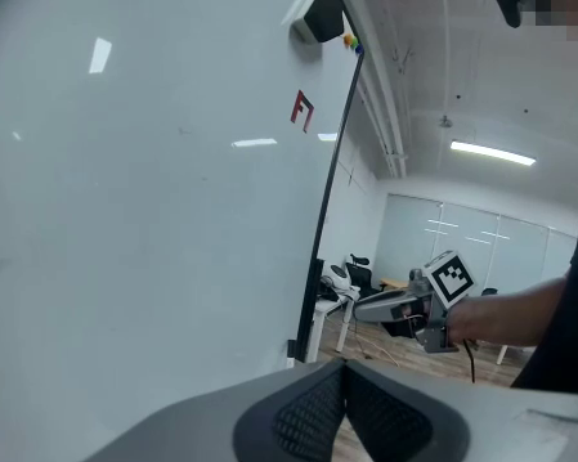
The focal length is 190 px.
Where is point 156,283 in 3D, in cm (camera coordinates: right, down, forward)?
(-13.1, 4.6, 17.6)

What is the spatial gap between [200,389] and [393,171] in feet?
12.379

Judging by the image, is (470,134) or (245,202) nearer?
(245,202)

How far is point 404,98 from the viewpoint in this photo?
206.3cm

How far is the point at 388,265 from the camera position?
10.892 ft

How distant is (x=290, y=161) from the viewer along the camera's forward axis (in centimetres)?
31.0

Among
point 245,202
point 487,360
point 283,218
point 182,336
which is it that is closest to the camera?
point 182,336

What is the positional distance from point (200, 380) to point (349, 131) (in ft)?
9.258

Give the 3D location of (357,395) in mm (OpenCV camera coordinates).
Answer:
(30, 80, 70)

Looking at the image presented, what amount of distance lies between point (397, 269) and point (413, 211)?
115.8 centimetres

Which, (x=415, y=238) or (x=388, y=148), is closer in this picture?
(x=388, y=148)

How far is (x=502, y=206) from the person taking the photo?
2180 millimetres

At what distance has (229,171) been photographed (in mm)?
229

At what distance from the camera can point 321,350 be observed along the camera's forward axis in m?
1.863

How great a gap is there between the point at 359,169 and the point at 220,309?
3.082 metres

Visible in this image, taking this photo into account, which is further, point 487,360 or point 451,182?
point 451,182

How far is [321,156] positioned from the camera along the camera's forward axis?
1.241ft

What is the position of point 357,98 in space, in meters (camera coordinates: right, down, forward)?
(0.845, -1.894, 2.414)

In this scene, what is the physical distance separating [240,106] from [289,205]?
0.161 m

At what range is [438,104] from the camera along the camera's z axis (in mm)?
2112

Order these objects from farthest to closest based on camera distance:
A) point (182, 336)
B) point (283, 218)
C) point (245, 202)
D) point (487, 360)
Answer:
point (487, 360), point (283, 218), point (245, 202), point (182, 336)

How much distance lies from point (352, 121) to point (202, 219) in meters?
2.809

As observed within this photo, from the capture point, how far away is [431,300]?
0.216 m
